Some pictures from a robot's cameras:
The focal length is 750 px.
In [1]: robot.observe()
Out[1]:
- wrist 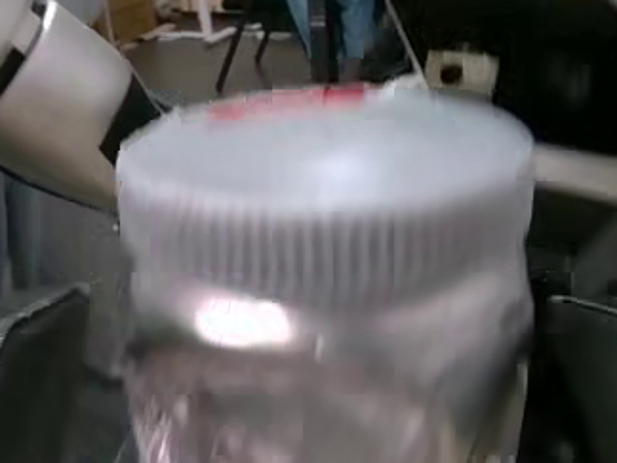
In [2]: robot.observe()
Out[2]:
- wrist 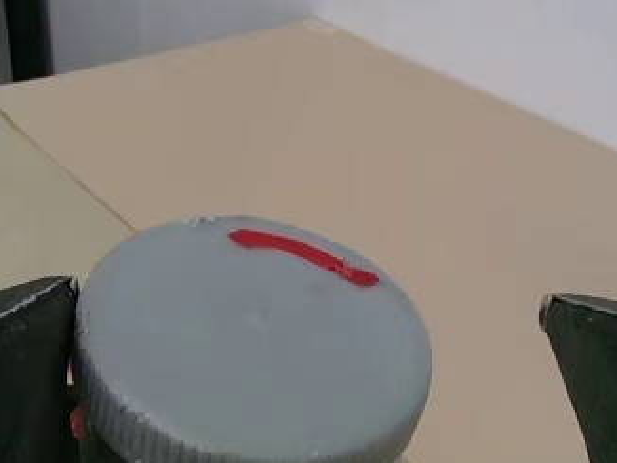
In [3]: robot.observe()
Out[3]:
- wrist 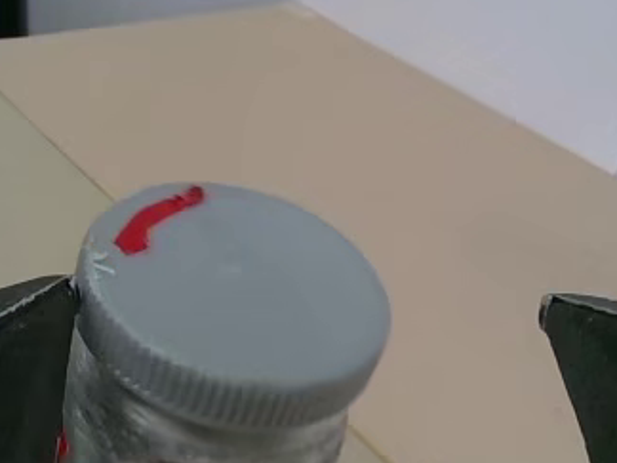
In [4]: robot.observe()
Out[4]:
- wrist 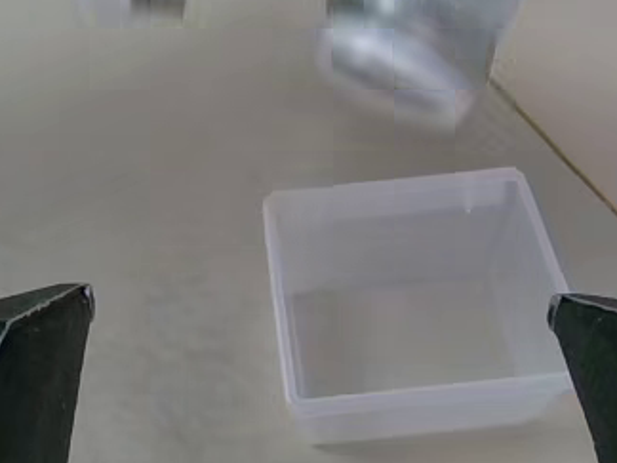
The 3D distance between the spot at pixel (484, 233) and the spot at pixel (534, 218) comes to one inch.
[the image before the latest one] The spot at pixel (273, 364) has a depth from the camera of three inches.
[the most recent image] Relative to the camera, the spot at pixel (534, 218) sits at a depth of ten inches.
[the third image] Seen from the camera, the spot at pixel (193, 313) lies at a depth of four inches.
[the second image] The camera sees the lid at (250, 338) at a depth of three inches.
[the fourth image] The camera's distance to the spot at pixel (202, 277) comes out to twelve inches.
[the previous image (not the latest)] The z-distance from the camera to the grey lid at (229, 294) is four inches.
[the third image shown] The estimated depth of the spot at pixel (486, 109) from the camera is twenty-nine inches.
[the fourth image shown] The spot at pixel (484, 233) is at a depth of eleven inches.
